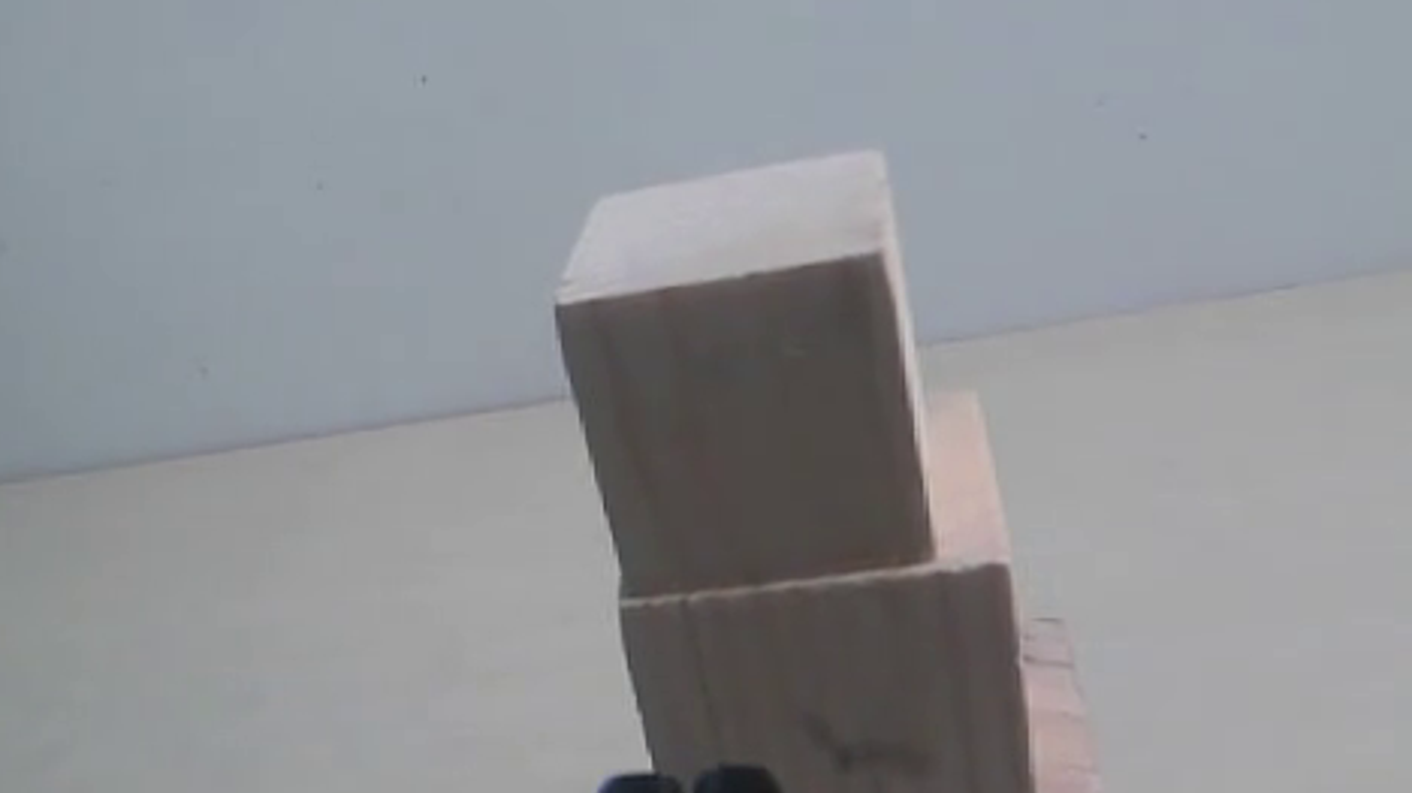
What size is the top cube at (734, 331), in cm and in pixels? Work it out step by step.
Real size ≈ 5.2 cm
Opposite edges: (712, 180), (772, 580)
Size in the image = √((772 − 712)² + (580 − 180)²) = 404 px
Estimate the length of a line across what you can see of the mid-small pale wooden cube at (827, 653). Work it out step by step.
Real size ≈ 4.7 cm
Opposite edges: (630, 675), (1014, 634)
Size in the image = √((1014 − 630)² + (675 − 634)²) = 386 px
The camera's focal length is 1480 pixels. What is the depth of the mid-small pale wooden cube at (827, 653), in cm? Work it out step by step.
Depth = focal length × real size ÷ size in the image = 1480 × 4.7 ÷ 386 = 18.0 cm
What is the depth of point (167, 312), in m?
0.714
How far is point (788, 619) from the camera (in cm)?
18.0
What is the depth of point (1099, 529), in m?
0.529
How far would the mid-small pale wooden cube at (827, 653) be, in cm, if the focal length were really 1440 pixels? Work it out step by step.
Depth = focal length × real size ÷ size in the image = 1440 × 4.7 ÷ 386 = 17.5 cm
